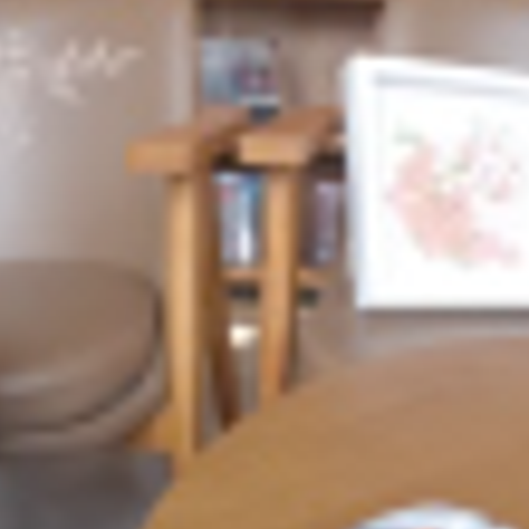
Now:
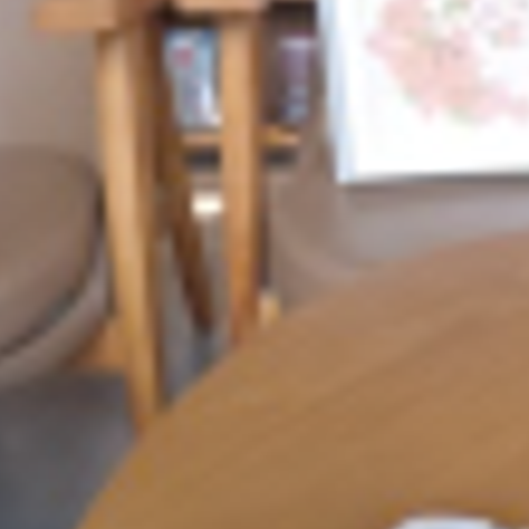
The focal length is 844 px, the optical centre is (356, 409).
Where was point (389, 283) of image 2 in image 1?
[382, 367]
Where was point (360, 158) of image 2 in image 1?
[374, 290]
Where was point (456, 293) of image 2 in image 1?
[429, 375]
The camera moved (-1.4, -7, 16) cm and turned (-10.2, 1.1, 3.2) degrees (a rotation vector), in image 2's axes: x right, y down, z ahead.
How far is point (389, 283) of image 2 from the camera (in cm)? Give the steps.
Match in image 1: (382, 367)
Lens distortion: small
Without the rotation = (382, 367) rotated by (10.2, -1.1, -3.2) degrees = (359, 213)
Disparity in y = 213 - 283 = -70 px
Pixels from centre = 213 - 409 = -196 px
Depth = (focal length × move down - pixels from centre × move ahead) / disparity = (844 × (-7) - (-196) × 16) / (-70) = (-5908 - (-3136)) / (-70) = -2772 / (-70) = 39.6 cm
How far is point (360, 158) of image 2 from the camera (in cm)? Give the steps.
Match in image 1: (374, 290)
Lens distortion: too large to triangulate
Depth by eye ≈ 70.7 cm
